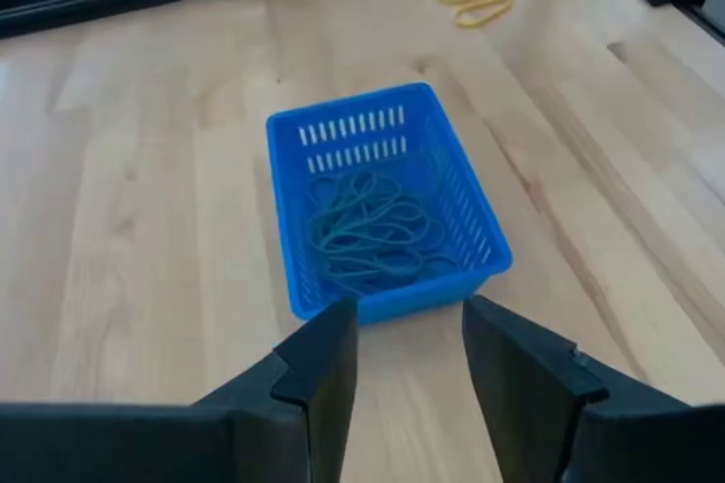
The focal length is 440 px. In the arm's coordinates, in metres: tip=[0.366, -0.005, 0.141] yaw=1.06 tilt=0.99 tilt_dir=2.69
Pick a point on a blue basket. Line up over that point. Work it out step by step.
Blue basket: at (380, 132)
Spot straight below the gripper: (419, 445)
Error right in the picture: about -0.015 m
Error up in the picture: about 0.200 m
Picture right, in the arm's axes = (cos(yaw), sin(yaw)) = (cos(1.06), sin(1.06)) = (0.489, 0.872)
Picture up, in the arm's axes = (-sin(yaw), cos(yaw)) = (-0.872, 0.489)
Move = error right * picture right + error up * picture up = -0.015 * (0.489, 0.872) + 0.200 * (-0.872, 0.489) = (-0.182, 0.085) m
Target = tip + move = (0.366, -0.005) + (-0.182, 0.085) = (0.184, 0.080) m
Length of the move = sqrt((-0.182)^2 + 0.085^2) = 0.201 m
Lined up before the move (within 0.02 m)? 0.201 >= 0.02, so no
